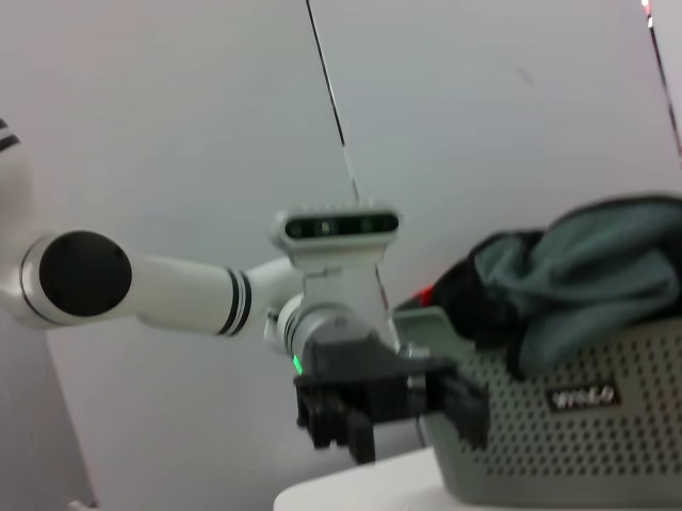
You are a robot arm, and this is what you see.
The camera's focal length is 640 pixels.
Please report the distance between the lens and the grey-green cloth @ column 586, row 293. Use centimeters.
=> Its depth is about 48.9 centimeters.
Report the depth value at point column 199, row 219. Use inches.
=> Approximately 29.7 inches.
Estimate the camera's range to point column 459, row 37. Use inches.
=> About 29.5 inches.
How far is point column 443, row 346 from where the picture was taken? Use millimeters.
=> The depth is 561 millimeters.
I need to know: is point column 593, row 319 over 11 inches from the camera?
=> Yes.
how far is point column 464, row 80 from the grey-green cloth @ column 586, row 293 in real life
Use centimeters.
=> 35.5 centimeters or so.
